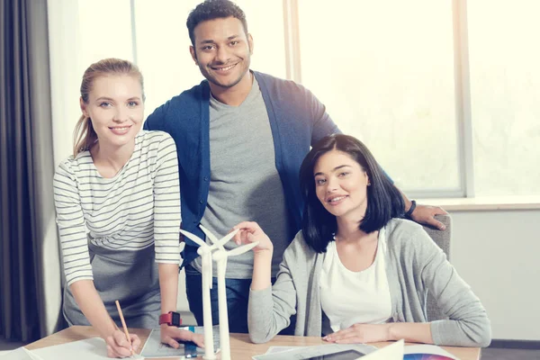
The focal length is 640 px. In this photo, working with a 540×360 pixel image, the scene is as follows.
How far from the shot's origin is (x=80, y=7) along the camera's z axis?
389cm

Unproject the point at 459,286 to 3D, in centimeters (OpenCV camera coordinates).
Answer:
(48, 27, 163)

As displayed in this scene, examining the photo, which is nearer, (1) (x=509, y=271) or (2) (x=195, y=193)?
(2) (x=195, y=193)

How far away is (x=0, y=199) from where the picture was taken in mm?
3664

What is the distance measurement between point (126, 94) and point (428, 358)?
1047 millimetres

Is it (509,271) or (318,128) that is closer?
(318,128)

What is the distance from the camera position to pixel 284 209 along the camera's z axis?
6.79ft

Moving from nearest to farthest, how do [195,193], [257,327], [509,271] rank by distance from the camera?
[257,327], [195,193], [509,271]

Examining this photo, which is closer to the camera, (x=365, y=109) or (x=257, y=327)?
(x=257, y=327)

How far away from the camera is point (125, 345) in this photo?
5.10ft

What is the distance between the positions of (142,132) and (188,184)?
0.82ft

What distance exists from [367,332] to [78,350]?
74 cm

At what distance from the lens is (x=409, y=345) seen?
60.9 inches

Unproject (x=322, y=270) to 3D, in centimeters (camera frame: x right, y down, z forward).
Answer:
(15, 26, 182)

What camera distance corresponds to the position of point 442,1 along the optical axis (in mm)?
3488

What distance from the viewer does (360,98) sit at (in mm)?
3633

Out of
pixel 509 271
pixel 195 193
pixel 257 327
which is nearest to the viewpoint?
pixel 257 327

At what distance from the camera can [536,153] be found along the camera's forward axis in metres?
3.45

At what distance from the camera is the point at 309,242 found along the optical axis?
6.03ft

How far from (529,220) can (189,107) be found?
1959 millimetres

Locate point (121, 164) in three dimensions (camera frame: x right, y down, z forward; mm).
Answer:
(-421, -45, 1820)

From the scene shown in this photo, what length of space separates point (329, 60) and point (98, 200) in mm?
2175

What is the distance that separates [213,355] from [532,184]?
257 cm
